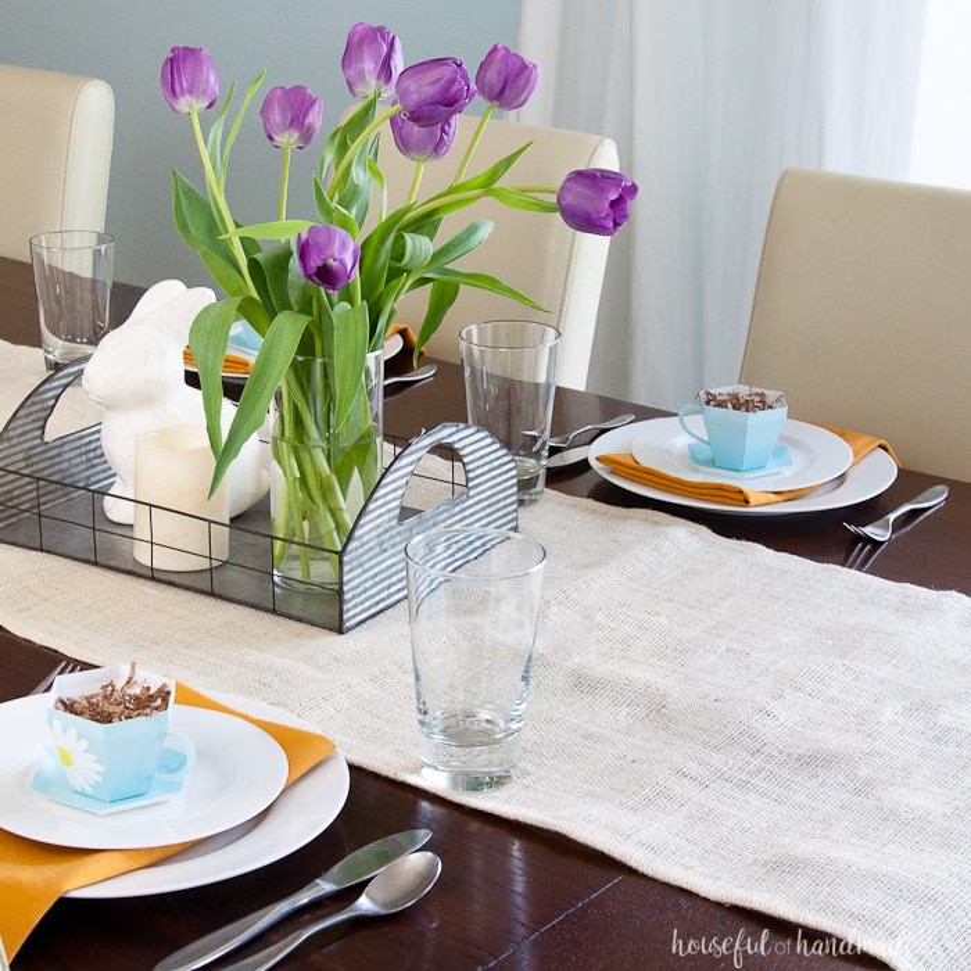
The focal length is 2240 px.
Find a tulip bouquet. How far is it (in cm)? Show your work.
Location: (346, 257)
Edge pixels: (275, 565), (425, 61)
Apparent size = sqrt((425 - 275)**2 + (565 - 61)**2) = 526 px
Real size ~ 38.9 cm
Depth = focal length * real size / apparent size = 2240 * 38.9 / 526 = 165.7 cm
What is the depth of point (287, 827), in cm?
138.1
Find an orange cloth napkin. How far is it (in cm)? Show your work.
Location: (730, 488)
Edge pixels: (599, 461), (899, 461)
Apparent size = 899 - 599 = 300 px
Real size ~ 25.4 cm
Depth = focal length * real size / apparent size = 2240 * 25.4 / 300 = 189.7 cm
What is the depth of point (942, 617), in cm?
169.9
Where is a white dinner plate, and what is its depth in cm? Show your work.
Location: (817, 500)
Edge pixels: (590, 463), (887, 488)
Apparent size = sqrt((887 - 590)**2 + (488 - 463)**2) = 298 px
Real size ~ 25.5 cm
Depth = focal length * real size / apparent size = 2240 * 25.5 / 298 = 191.7 cm
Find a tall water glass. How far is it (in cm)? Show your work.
Location: (472, 649)
Edge pixels: (469, 791), (475, 530)
Apparent size = sqrt((475 - 469)**2 + (791 - 530)**2) = 261 px
Real size ~ 16.8 cm
Depth = focal length * real size / apparent size = 2240 * 16.8 / 261 = 144.2 cm
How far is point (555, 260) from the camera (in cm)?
249.0
